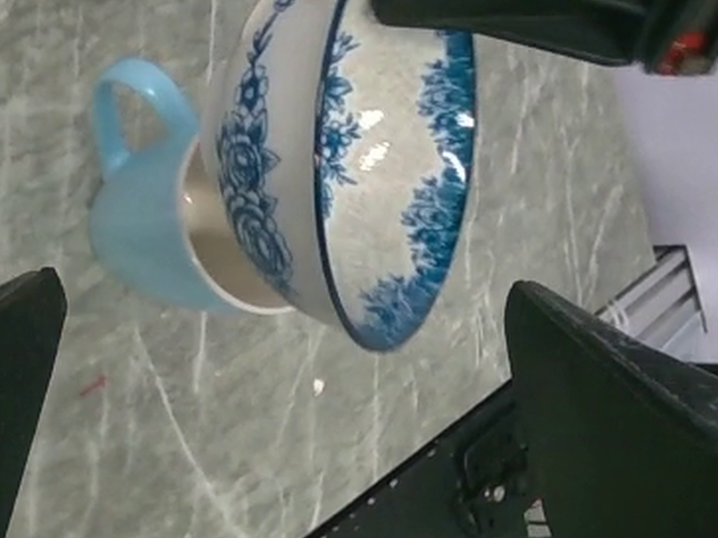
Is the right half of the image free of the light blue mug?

yes

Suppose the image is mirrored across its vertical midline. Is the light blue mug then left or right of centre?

right

